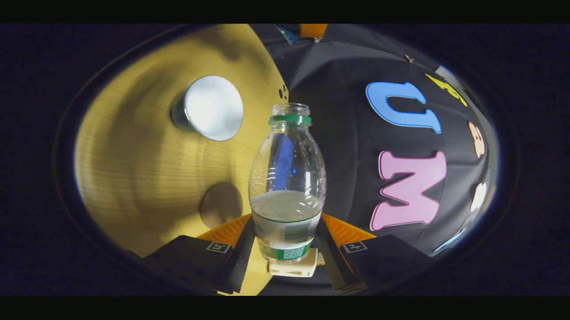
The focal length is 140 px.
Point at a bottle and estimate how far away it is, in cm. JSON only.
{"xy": [287, 186], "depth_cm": 9.9}
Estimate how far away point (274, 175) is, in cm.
10.0
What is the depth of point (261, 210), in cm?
10.3
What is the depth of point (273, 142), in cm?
10.4
